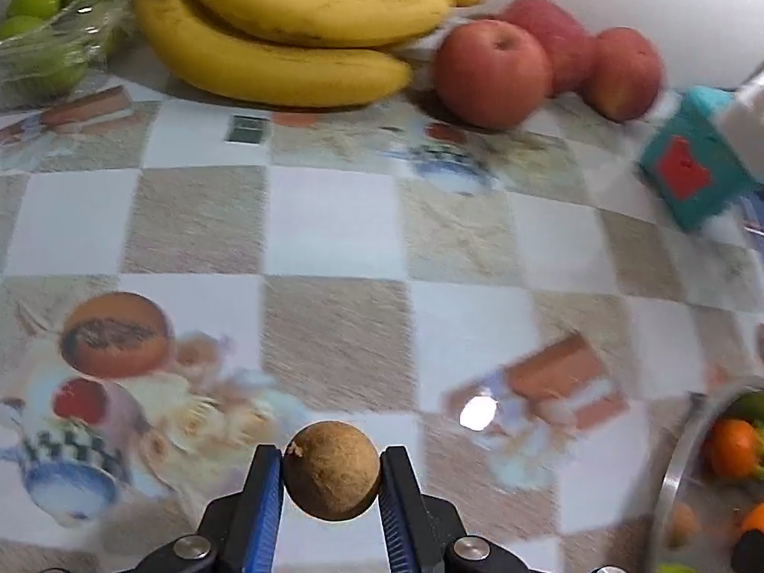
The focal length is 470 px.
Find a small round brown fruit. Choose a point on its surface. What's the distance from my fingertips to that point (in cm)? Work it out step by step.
Where the fingertips would meet: at (323, 457), depth ≈ 13.1 cm
Small round brown fruit: at (332, 469), depth ≈ 11.0 cm
Forward = object depth - fingertip depth = 11.0 - 13.1 = -2.1 cm
Right of the fingertips ≈ 0.2 cm
Down from the fingertips ≈ -0.3 cm
Straight-line distance = √(forward² + right² + down²) = √((-2.1)² + 0.2² + (-0.3)²) = 2.1 cm
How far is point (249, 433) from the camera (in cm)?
18.5
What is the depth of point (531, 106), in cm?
24.0
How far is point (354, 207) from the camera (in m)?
0.228
